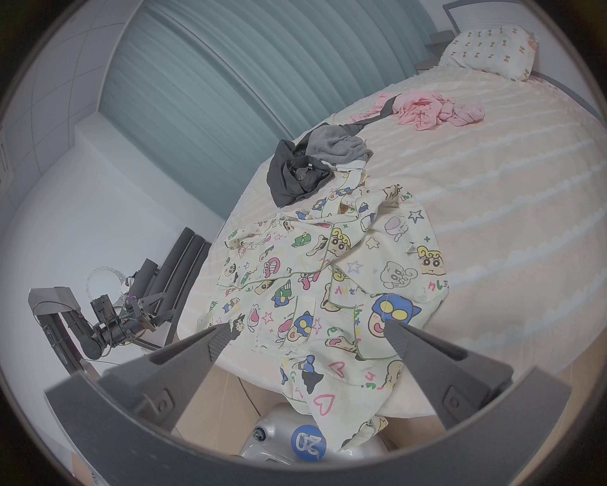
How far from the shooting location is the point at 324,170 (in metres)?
0.451

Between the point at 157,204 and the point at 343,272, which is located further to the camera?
the point at 157,204

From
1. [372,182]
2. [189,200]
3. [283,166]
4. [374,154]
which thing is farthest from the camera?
[189,200]

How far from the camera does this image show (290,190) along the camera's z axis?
0.469 m

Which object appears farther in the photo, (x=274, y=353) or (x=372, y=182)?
(x=372, y=182)

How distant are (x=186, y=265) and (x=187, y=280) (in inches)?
7.25

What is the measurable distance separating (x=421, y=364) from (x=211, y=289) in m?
0.636

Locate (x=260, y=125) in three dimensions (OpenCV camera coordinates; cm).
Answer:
(-40.7, -113.0, 133.4)

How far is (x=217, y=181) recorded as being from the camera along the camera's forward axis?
189.9 cm

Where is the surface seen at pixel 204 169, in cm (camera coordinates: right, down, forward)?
(-123.7, -92.7, 175.2)

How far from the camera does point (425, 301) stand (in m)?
0.156

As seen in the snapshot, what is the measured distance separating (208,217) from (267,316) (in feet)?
8.047

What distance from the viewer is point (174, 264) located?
1.694 metres

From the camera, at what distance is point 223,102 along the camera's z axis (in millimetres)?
1145

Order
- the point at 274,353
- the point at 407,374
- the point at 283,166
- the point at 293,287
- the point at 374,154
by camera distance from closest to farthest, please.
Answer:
the point at 407,374, the point at 274,353, the point at 293,287, the point at 374,154, the point at 283,166

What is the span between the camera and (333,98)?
3.597ft

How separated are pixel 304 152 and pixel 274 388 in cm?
66.5

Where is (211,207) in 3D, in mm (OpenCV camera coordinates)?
(-1392, -543, 2275)

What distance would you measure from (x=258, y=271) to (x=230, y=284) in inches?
5.29

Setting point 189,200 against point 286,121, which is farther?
point 189,200

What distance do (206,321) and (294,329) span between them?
1.117 feet

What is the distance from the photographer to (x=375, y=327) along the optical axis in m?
0.153

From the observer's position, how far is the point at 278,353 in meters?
0.204
